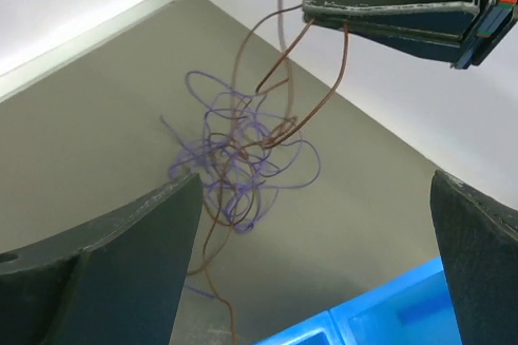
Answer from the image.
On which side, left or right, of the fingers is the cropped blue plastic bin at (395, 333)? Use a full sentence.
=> Relative to the gripper, the cropped blue plastic bin at (395, 333) is on the right.
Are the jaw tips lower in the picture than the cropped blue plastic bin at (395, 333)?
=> No.
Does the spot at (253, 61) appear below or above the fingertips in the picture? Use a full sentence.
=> The spot at (253, 61) appears above the fingertips in the picture.
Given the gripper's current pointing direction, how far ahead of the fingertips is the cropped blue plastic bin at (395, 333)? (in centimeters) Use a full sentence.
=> Along the tool axis, the cropped blue plastic bin at (395, 333) sits beyond the tool tip by 3.4 centimeters.
